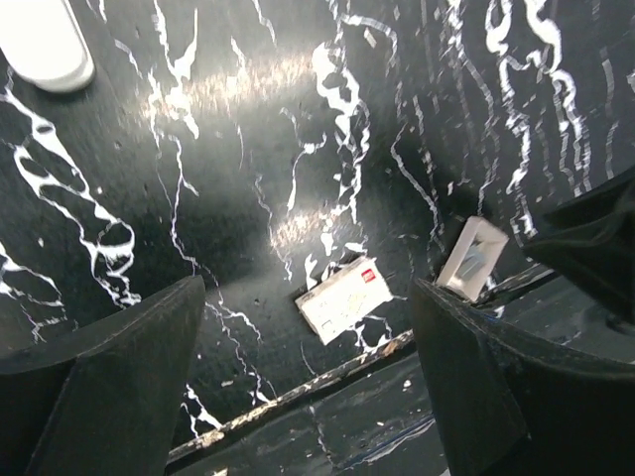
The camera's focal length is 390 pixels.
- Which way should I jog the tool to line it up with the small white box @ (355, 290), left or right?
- Right for the small white box @ (355, 290).
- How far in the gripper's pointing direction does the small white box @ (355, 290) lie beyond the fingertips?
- 51 mm ahead.
